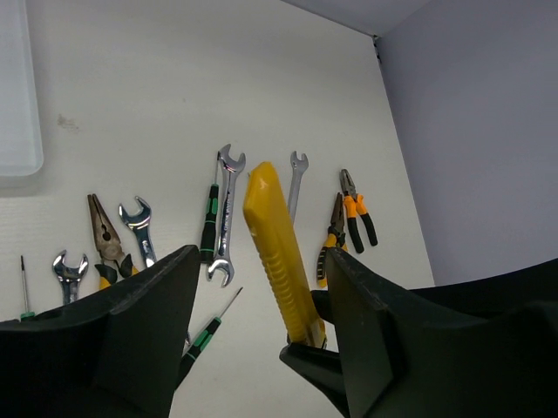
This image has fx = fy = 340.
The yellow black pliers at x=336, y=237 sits 52.0 centimeters from the camera.
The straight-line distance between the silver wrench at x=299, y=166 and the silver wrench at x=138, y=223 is 25.6 centimeters.
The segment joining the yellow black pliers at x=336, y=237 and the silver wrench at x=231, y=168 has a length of 19.3 centimeters.
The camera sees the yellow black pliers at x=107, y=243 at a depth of 32.8 centimeters.
